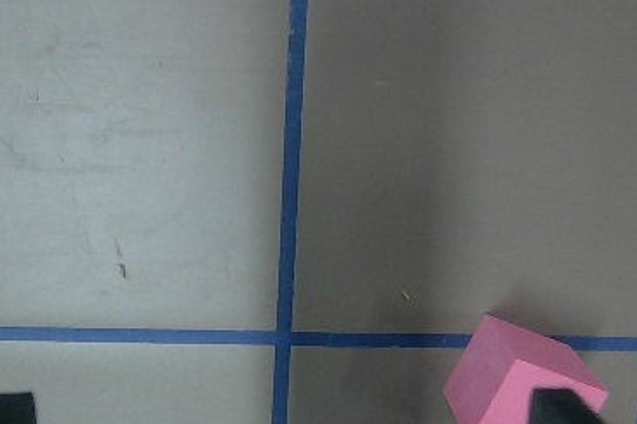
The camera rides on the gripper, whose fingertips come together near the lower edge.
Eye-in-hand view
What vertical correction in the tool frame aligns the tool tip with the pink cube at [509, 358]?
Down: 4.3 inches
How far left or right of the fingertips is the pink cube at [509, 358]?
Right: 5.7 inches
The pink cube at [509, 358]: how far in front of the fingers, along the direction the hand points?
Roughly 11.6 inches
